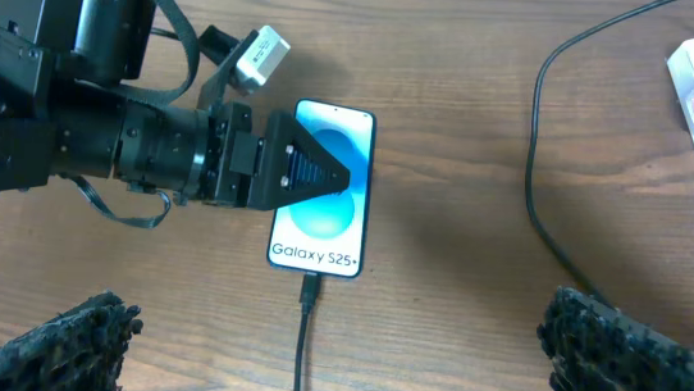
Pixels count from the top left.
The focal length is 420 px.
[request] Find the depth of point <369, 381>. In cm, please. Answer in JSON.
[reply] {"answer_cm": 30.4}
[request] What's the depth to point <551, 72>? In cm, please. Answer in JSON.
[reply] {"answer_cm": 39.9}
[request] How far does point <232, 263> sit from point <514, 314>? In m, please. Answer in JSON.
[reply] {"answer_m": 0.226}
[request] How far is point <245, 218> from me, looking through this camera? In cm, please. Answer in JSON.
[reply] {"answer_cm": 37.1}
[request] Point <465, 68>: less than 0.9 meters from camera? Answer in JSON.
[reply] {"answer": true}
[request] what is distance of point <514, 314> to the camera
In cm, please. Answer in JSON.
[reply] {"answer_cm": 31.1}
